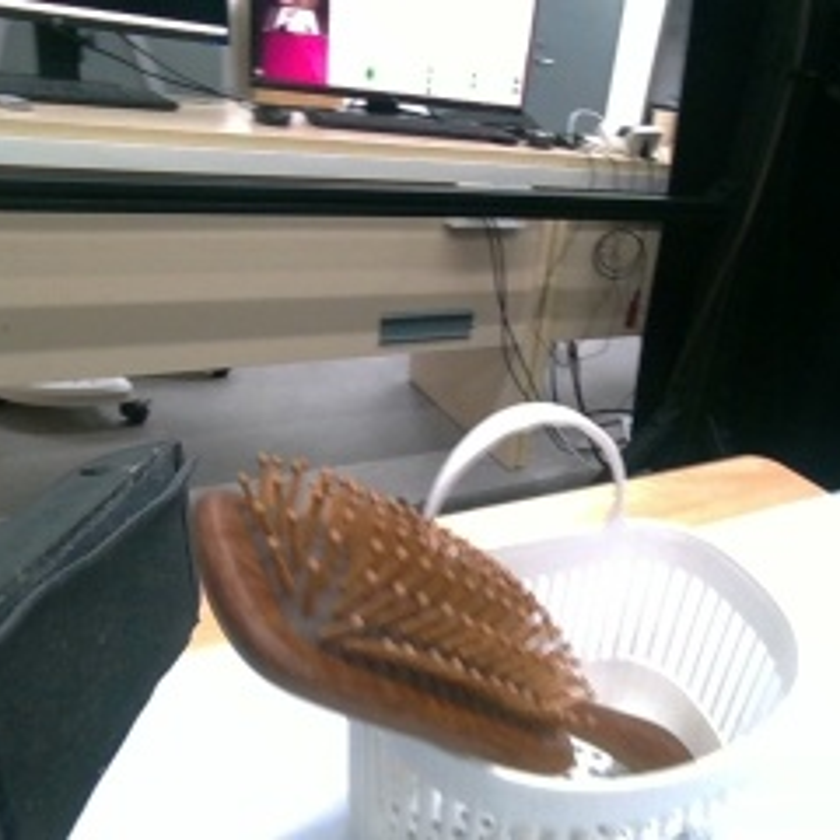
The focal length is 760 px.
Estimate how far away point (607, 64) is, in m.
4.553
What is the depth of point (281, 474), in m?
0.202
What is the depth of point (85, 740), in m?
0.069
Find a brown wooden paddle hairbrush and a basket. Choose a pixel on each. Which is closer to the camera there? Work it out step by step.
Brown wooden paddle hairbrush: at (379, 621), depth ~ 18.0 cm
Basket: at (673, 624), depth ~ 32.5 cm
Comparison: 18.0 < 32.5
Closer: brown wooden paddle hairbrush
